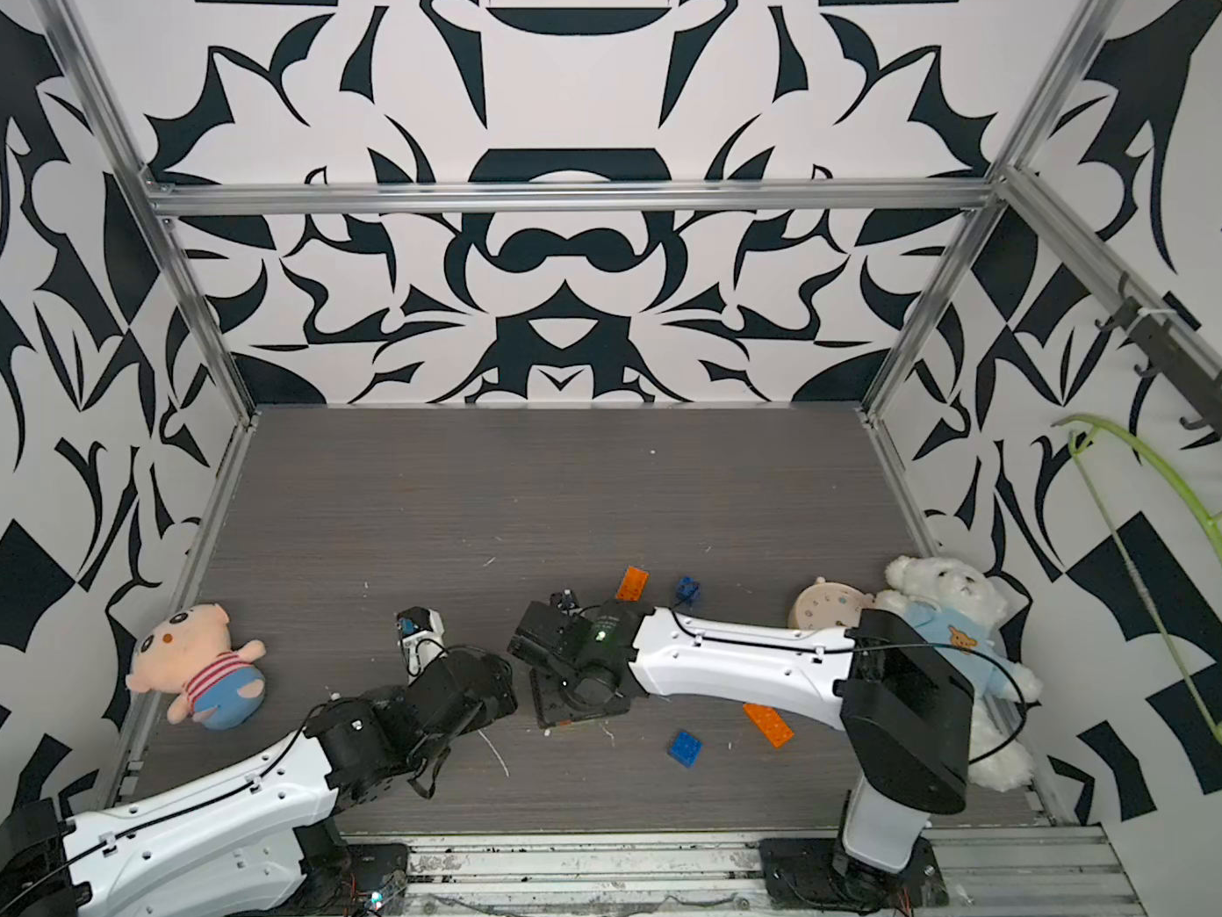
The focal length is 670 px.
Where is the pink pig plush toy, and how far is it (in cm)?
(219, 682), 82.3 cm
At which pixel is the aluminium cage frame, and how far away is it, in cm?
(546, 877), 76.7 cm
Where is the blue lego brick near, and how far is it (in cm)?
(686, 749), 82.9 cm
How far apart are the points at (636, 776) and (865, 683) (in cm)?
41.1
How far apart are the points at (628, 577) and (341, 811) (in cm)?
55.1
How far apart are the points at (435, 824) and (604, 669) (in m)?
0.36
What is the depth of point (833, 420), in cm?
124.3
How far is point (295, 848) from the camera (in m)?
0.64
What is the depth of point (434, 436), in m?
1.25
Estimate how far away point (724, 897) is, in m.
0.74
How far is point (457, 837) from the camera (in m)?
0.79
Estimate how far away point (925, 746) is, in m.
0.46
